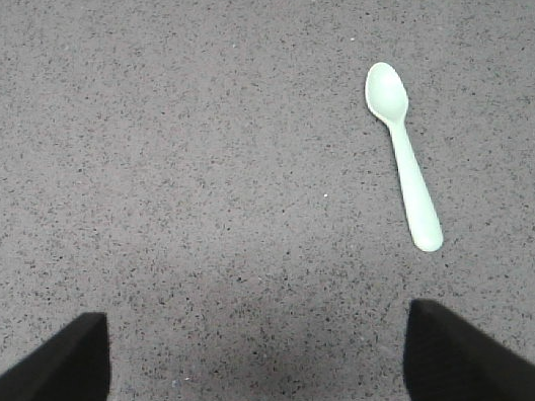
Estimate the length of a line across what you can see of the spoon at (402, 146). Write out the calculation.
True size ≈ 15.8 cm
Endpoints: (375, 63), (437, 249)
Apparent size = sqrt((437 - 375)^2 + (249 - 63)^2) = 196 px
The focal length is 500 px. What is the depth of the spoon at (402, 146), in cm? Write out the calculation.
Depth = focal length * true size / apparent size = 500 * 15.8 / 196 = 40.3 cm
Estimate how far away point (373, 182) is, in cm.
38.5
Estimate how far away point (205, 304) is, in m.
0.354
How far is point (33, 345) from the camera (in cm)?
34.5
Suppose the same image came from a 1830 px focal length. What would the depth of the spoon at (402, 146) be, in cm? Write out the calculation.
Depth = focal length * true size / apparent size = 1830 * 15.8 / 196 = 147.5 cm
